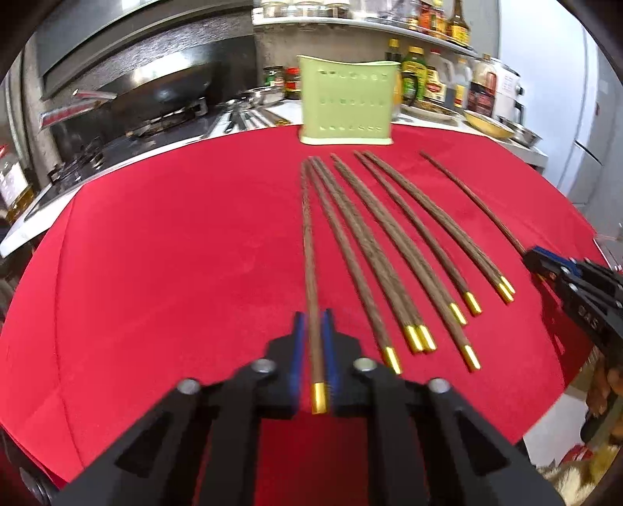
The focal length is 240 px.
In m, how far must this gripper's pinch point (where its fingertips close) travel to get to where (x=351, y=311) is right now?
0.025

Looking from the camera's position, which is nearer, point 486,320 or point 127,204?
point 486,320

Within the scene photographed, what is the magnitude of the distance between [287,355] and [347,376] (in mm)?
25

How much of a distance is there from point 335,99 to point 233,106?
462 mm

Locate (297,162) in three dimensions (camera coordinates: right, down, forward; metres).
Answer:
(-0.016, -0.122, 0.273)

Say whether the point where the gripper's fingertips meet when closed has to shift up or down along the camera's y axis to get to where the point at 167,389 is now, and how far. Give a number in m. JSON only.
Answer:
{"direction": "down", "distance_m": 0.036}

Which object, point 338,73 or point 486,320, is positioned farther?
point 338,73

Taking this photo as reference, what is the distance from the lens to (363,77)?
246 mm

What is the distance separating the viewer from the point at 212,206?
214 millimetres

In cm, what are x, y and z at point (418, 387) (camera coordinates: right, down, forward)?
(3.8, 4.4, 7.1)

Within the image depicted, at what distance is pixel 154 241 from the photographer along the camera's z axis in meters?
0.184

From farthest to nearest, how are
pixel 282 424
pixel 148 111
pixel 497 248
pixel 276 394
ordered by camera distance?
pixel 148 111 > pixel 497 248 > pixel 282 424 > pixel 276 394

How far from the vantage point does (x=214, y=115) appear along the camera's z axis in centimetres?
51.9

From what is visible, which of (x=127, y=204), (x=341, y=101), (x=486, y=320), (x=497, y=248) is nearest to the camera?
(x=486, y=320)

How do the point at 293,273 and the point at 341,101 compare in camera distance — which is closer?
the point at 293,273

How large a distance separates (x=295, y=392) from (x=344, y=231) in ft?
0.447

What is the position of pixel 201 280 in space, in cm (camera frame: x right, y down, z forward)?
(-7.6, 1.2, 15.5)

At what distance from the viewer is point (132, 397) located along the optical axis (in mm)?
95

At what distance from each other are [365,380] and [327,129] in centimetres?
32.4

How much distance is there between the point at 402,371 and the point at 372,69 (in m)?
0.340

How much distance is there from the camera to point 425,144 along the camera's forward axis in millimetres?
334

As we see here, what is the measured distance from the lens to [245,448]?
0.144 feet

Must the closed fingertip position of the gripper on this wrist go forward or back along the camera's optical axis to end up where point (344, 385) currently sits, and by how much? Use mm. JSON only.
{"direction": "back", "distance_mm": 59}

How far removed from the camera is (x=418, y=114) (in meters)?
0.497

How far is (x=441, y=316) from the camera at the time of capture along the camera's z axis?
0.129m

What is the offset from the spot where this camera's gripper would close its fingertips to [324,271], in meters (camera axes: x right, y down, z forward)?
(0.009, -0.029, 0.028)

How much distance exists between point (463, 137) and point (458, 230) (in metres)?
0.387
